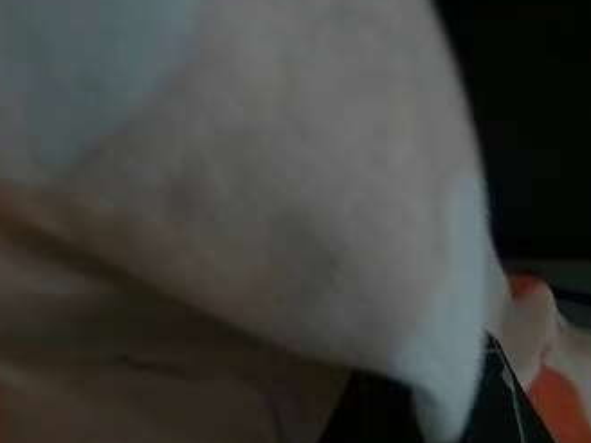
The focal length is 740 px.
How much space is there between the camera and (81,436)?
12.8 centimetres

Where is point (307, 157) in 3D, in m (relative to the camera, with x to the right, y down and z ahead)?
(0.001, -0.006, 0.067)

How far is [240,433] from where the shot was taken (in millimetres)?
108

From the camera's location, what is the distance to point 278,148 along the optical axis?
0.07m

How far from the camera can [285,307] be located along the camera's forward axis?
0.07 metres

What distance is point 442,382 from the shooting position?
7.4cm

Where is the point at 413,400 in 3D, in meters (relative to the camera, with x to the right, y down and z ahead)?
(0.012, 0.018, 0.075)

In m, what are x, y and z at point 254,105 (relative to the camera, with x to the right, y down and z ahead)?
(-0.003, -0.011, 0.067)

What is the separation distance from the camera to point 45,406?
0.12 m

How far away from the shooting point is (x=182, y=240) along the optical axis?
7.0 cm

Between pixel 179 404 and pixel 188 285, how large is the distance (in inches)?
1.70

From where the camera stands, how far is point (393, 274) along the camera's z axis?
68 millimetres

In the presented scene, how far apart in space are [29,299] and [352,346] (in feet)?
0.15

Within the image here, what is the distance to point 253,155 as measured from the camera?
6.7cm
